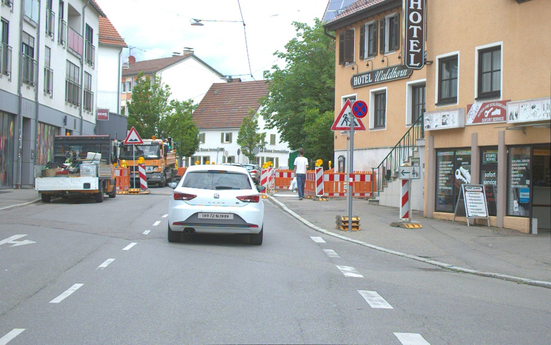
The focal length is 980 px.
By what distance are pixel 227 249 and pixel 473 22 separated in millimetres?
11787

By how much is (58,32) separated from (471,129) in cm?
2751

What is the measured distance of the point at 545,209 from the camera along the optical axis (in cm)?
2703

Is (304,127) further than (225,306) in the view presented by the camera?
Yes

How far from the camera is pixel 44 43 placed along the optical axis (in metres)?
44.5

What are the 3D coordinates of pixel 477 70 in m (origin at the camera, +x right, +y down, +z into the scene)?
(5.32, -2.54, 25.64)

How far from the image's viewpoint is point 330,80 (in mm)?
51322

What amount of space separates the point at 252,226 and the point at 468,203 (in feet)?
30.7

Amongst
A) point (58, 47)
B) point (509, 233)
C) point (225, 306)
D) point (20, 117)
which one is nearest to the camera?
point (225, 306)

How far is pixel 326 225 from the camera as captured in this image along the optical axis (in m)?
25.0

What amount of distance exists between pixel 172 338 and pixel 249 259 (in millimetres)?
7433

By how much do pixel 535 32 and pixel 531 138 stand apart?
2499 millimetres

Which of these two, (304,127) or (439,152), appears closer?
(439,152)

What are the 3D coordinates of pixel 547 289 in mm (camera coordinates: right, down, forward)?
(3665, 1592, 13163)

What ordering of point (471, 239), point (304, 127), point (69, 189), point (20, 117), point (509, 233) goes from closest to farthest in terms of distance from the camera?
point (471, 239) < point (509, 233) < point (69, 189) < point (20, 117) < point (304, 127)

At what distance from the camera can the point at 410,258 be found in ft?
56.6

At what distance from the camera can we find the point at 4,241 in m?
17.8

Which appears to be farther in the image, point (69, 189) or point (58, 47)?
point (58, 47)

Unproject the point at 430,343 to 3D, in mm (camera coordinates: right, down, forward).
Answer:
(1343, 1481, 8437)

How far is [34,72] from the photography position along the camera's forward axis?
4213cm

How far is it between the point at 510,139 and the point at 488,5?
3670mm

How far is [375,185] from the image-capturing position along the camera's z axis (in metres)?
37.2

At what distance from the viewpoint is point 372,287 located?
12.5 meters
